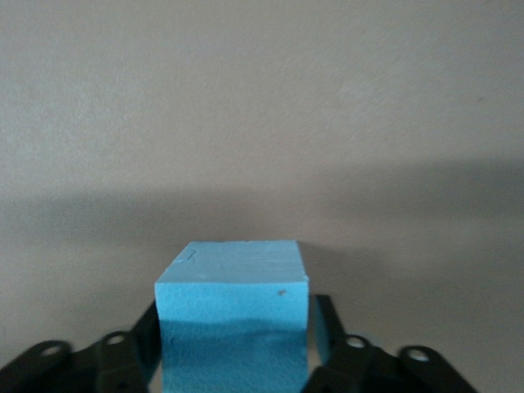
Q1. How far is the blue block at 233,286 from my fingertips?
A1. 5.0 cm.

